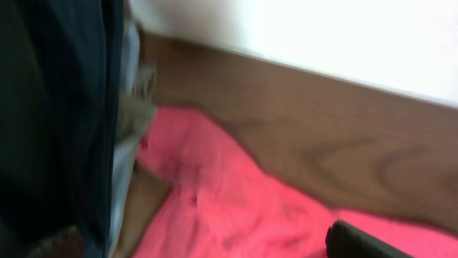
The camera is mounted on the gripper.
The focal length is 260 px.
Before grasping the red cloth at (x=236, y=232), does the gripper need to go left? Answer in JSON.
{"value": false}
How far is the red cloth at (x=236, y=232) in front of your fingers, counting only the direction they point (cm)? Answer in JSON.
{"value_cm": 11.5}
